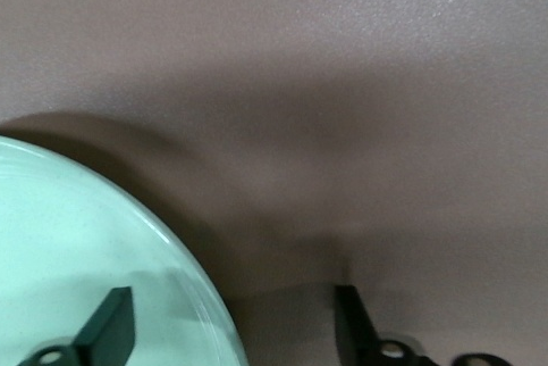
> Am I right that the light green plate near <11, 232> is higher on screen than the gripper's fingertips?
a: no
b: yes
b
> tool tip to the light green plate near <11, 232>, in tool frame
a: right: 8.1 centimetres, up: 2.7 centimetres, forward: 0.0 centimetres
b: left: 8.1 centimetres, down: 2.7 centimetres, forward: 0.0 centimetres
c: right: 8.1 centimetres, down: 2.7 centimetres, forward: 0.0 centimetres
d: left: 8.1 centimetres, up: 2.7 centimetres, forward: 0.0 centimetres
d
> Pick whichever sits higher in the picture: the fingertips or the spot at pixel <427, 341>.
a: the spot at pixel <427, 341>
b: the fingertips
b
